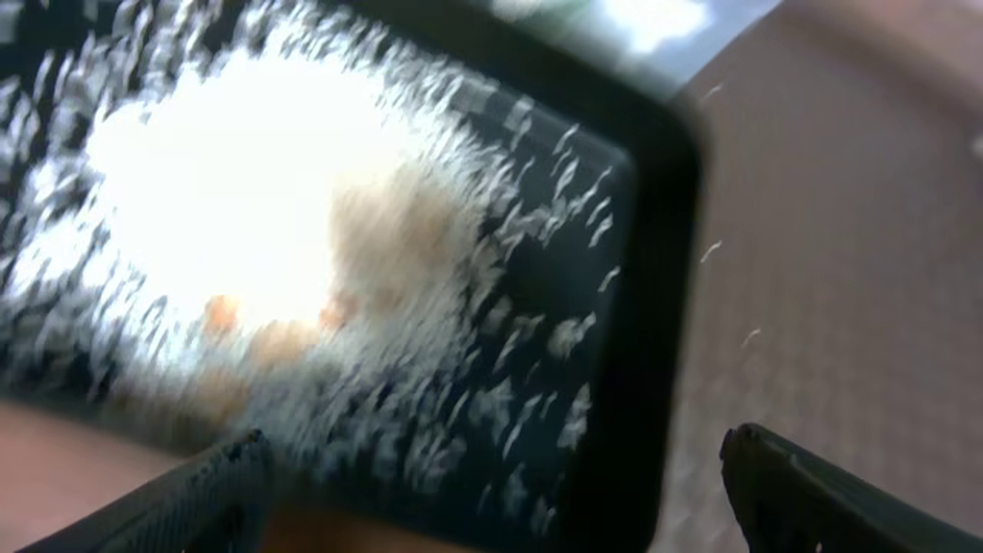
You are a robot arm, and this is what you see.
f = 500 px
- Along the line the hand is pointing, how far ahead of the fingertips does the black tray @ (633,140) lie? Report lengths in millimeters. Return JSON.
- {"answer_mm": 164}
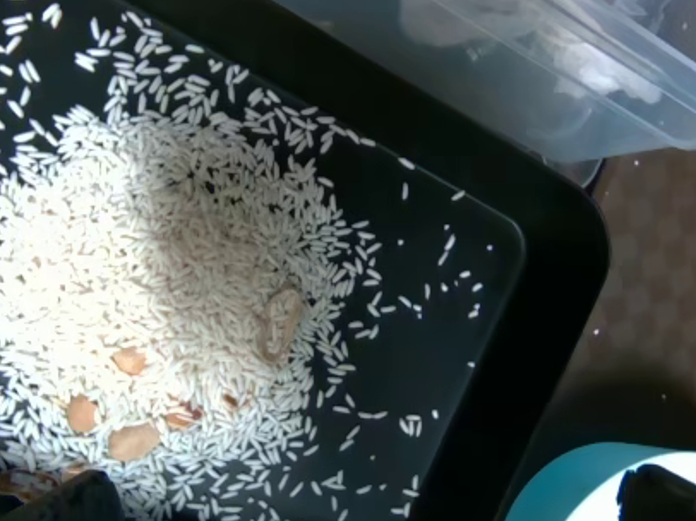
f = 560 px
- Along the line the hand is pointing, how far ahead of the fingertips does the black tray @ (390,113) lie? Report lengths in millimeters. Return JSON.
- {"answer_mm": 135}
